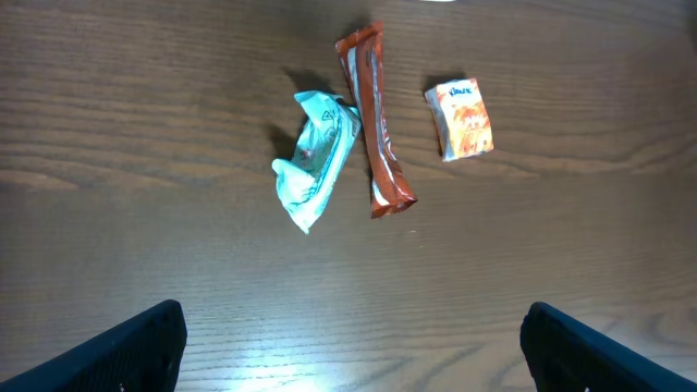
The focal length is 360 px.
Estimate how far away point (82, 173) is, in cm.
28.2
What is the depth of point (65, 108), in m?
0.280
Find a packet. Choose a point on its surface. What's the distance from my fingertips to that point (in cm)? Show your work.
Where the fingertips would meet: pixel (348, 322), depth: about 9.5 cm
Packet: pixel (359, 48), depth: about 31.5 cm
Forward = object depth - fingertip depth = 31.5 - 9.5 = 22.0 cm
Right of the fingertips: about 0.8 cm
Down from the fingertips: about -16.6 cm
Total distance = sqrt(forward^2 + right^2 + down^2) = sqrt(22.0^2 + 0.8^2 + (-16.6)^2) = 27.6 cm
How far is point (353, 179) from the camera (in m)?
0.343
